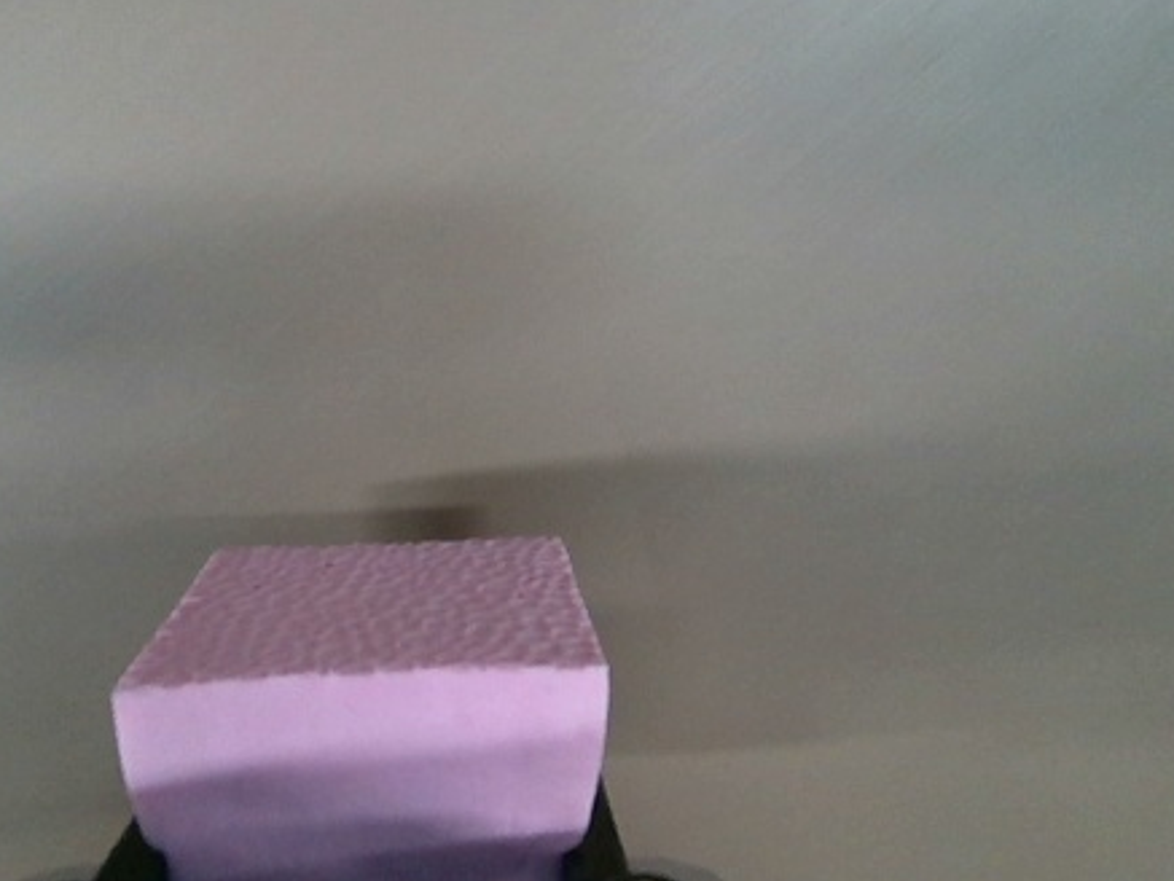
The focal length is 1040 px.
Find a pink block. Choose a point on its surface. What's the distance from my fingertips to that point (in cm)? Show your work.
Where the fingertips would meet: pixel (381, 799), depth ≈ 16.4 cm
Pink block: pixel (364, 726), depth ≈ 12.1 cm
Ahead = object depth − fingertip depth = 12.1 − 16.4 = -4.3 cm
Right of the fingertips ≈ 0.1 cm
Down from the fingertips ≈ -2.4 cm
Distance = √(ahead² + right² + down²) = √((-4.3)² + 0.1² + (-2.4)²) = 4.9 cm
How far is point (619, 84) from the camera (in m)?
0.19
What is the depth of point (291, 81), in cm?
19.6
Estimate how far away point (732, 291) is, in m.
0.20
